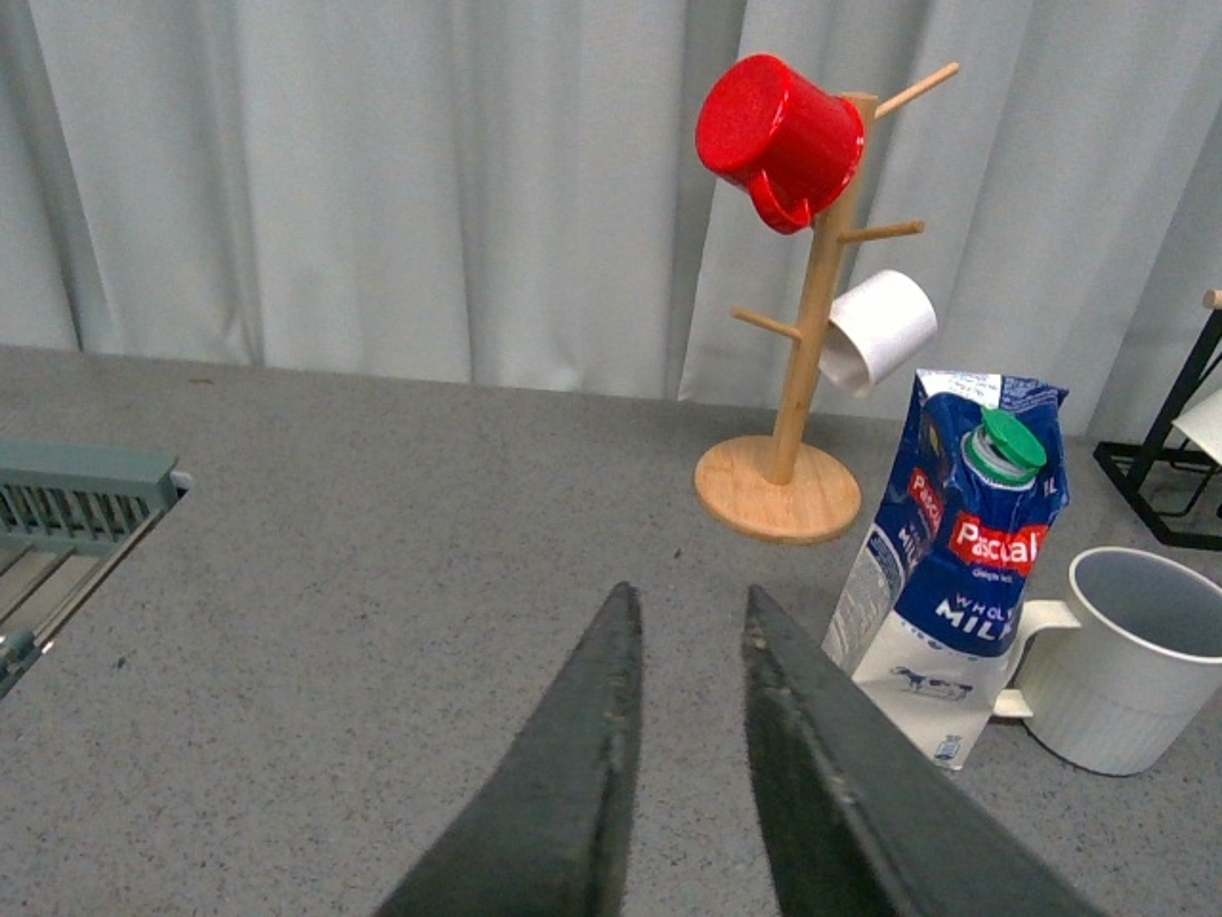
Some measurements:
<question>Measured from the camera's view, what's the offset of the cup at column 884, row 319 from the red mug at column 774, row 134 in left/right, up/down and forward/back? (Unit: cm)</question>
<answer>10.2 right / 7.3 down / 12.3 forward</answer>
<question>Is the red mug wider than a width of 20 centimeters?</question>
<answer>nope</answer>
